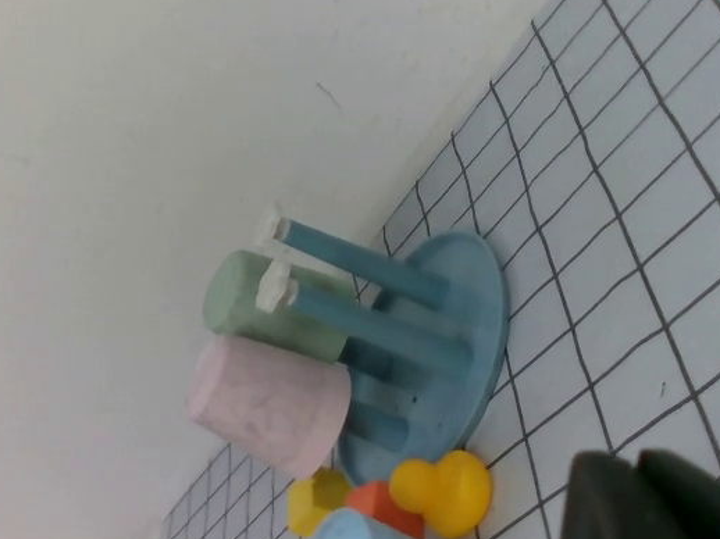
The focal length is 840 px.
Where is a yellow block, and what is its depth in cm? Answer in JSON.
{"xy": [313, 498], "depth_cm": 46.4}
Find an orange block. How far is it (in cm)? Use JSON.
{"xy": [371, 499], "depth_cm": 41.3}
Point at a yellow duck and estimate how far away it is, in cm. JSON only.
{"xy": [449, 491], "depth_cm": 38.1}
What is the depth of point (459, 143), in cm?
52.7
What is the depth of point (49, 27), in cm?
49.4
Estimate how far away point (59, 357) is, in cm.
65.5
